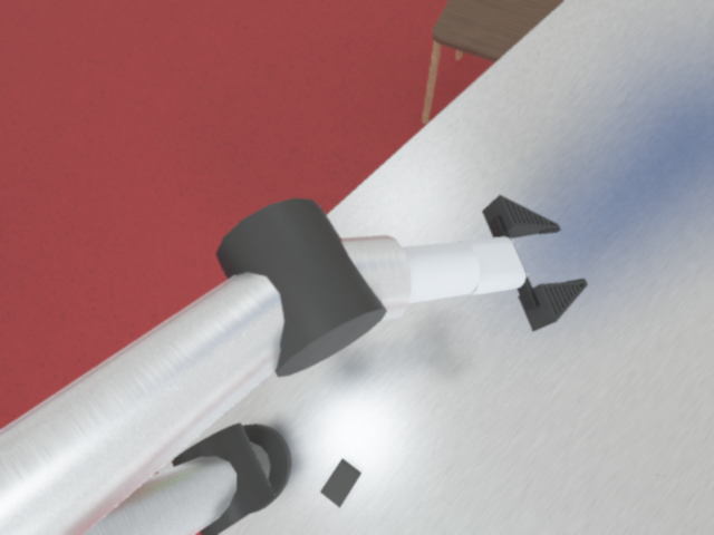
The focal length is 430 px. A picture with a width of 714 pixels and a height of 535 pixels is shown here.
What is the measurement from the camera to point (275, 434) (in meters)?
0.588

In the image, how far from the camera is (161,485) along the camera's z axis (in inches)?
14.48

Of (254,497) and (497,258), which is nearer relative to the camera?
(497,258)

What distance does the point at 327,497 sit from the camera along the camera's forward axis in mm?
566

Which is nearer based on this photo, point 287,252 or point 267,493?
point 287,252

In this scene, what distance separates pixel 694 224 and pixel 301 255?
720mm

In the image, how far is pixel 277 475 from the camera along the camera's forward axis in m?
0.567

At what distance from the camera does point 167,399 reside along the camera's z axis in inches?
8.41

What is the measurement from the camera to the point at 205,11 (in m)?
2.114

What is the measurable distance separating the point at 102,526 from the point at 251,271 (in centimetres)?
21.2

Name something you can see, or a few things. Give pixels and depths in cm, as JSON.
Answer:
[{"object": "block", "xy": [340, 483], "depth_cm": 57.0}]

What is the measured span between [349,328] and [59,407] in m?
0.155

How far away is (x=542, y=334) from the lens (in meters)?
0.643

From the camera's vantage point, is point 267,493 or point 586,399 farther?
point 586,399

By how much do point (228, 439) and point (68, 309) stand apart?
1539 mm

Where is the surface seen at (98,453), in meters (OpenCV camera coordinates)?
(-0.118, 0.085, 0.195)

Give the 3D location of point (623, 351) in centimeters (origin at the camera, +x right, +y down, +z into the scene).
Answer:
(39.4, 12.5, 63.0)

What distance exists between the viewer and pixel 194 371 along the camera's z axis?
222mm
